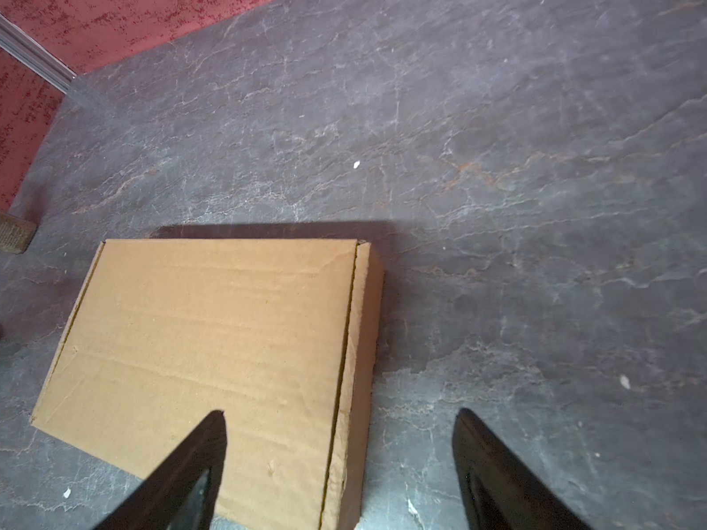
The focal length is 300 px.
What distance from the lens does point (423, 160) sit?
0.846ft

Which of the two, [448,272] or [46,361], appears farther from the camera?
[46,361]

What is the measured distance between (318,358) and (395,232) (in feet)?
0.380

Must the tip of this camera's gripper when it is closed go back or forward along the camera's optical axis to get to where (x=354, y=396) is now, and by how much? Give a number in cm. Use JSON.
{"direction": "forward", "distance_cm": 7.7}

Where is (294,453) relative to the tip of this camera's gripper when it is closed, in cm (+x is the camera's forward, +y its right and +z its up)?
(7.2, -2.6, -5.1)

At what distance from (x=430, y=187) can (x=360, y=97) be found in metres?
0.128

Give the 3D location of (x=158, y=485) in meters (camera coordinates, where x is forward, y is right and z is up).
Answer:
(0.064, -0.043, -0.045)

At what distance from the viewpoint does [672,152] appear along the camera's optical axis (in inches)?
7.97

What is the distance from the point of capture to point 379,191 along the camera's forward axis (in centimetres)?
26.3

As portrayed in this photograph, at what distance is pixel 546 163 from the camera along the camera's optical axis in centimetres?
22.6

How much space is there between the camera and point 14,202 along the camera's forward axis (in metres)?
0.495

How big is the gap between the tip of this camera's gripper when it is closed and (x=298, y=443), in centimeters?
9.0

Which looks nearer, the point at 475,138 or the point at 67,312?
the point at 475,138

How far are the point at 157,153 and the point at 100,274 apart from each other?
0.200m

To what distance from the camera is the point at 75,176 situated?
449 millimetres

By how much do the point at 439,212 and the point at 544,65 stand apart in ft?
0.471

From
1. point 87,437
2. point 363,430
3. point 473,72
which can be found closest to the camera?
point 363,430

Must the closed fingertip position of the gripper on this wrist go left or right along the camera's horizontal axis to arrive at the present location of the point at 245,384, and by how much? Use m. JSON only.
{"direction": "left", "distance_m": 0.063}

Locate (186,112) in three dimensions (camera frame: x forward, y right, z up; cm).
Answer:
(40.0, -23.6, 20.1)

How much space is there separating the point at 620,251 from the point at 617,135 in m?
0.080

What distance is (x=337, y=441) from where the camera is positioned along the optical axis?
16.3cm

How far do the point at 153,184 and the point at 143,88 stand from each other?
21.3 cm

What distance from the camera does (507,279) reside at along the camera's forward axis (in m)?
0.210

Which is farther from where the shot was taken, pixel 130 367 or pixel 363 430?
pixel 130 367

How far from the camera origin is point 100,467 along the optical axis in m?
0.268

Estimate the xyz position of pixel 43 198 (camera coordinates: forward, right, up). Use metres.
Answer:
(0.464, -0.521, 0.105)

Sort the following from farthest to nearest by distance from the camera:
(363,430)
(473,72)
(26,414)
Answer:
(26,414), (473,72), (363,430)
